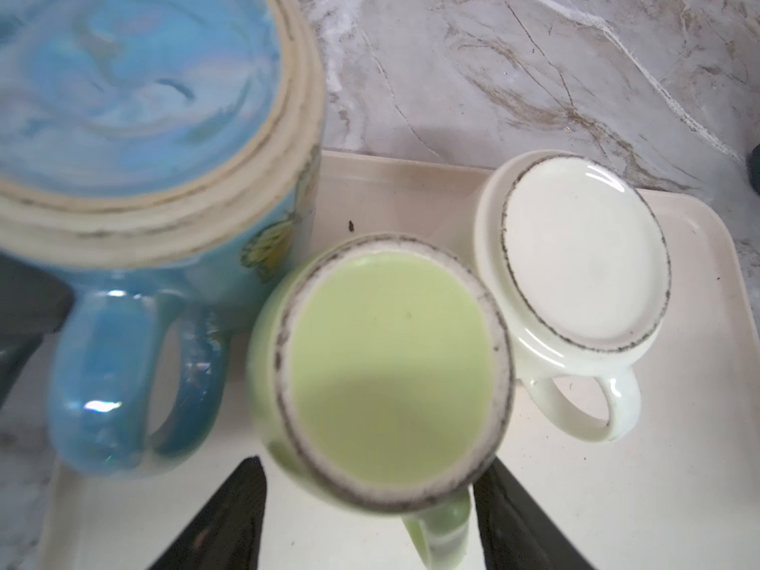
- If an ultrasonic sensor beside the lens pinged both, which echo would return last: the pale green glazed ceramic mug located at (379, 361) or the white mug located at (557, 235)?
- The white mug.
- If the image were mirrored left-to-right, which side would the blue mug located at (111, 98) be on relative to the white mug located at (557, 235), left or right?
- Right.
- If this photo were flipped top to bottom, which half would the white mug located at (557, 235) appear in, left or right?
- Right.
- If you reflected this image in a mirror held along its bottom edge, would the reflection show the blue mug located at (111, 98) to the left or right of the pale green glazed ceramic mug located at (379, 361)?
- Left.
